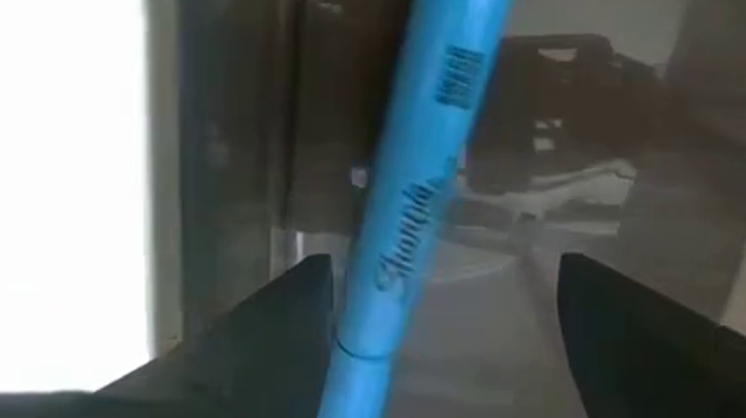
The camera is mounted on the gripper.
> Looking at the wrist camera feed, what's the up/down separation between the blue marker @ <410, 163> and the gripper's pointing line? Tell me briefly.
About 0.020 m up.
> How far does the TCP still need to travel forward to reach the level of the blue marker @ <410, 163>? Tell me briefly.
Around 0.010 m to go.
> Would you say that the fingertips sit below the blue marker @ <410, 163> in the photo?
Yes.
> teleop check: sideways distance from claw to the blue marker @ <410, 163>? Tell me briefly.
Around 0.008 m left.
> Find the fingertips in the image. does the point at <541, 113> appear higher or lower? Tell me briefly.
In the image, the point at <541, 113> appears higher than the fingertips.
